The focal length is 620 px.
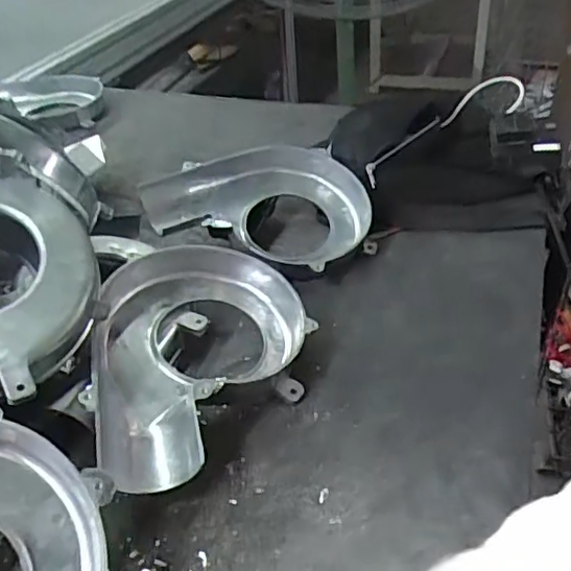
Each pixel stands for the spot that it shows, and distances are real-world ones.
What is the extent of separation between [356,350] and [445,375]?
69mm

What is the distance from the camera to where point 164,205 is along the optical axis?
0.58 m

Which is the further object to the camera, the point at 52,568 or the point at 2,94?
the point at 2,94

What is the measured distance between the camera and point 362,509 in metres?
0.37

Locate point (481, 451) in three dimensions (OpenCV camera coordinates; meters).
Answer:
(0.126, 0.106, 0.395)

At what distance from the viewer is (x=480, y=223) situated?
60.0cm

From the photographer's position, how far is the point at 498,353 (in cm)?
46.2

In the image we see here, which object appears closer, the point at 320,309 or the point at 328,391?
the point at 328,391

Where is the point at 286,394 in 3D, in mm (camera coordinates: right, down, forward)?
(1, 78, 440)

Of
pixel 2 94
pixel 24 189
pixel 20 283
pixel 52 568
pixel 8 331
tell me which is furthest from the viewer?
pixel 2 94

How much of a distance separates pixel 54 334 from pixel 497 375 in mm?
306

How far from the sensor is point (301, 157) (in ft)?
2.03

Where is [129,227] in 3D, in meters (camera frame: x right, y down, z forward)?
(-0.139, -0.052, 0.552)

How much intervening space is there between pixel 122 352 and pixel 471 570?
0.904 feet

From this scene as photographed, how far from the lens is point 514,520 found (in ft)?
0.94

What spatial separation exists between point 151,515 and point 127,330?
0.458ft

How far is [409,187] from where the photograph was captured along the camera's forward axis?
61.5 centimetres

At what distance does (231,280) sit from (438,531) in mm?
249

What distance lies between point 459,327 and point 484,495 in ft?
0.50

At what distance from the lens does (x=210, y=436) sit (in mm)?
419

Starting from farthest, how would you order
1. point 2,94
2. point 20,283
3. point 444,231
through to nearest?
point 2,94 → point 444,231 → point 20,283

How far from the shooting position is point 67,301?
387mm

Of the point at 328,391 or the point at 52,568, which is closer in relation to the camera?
the point at 52,568
